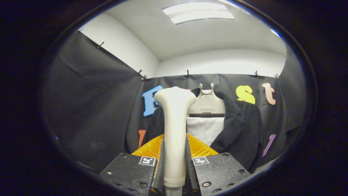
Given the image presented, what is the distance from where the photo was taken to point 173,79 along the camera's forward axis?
3.202 ft

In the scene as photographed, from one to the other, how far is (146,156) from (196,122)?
19.3cm

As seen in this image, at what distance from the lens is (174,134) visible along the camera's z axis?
110 mm

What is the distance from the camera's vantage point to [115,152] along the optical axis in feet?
1.567

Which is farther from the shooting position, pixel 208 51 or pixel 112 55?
pixel 208 51

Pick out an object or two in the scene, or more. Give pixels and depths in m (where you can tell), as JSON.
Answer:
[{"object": "garment steamer", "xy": [174, 130], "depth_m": 0.114}, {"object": "pale hanger form", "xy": [207, 103]}]

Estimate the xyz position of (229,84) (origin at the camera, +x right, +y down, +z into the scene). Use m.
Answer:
(0.514, -0.166, 0.731)

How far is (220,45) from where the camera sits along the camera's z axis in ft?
4.217

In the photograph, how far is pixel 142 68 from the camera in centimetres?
150.0

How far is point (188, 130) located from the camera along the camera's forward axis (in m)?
0.236

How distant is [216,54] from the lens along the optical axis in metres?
1.296

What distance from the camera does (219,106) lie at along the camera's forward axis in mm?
263

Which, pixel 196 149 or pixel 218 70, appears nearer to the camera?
pixel 196 149

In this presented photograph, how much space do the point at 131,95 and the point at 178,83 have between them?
52.3 centimetres

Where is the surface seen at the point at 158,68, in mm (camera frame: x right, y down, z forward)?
(-434, -820, 1922)

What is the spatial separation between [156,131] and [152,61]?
1966mm

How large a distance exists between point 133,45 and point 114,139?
1.788 m

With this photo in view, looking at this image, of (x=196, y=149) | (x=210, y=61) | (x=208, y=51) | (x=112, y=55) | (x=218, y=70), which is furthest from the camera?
(x=208, y=51)
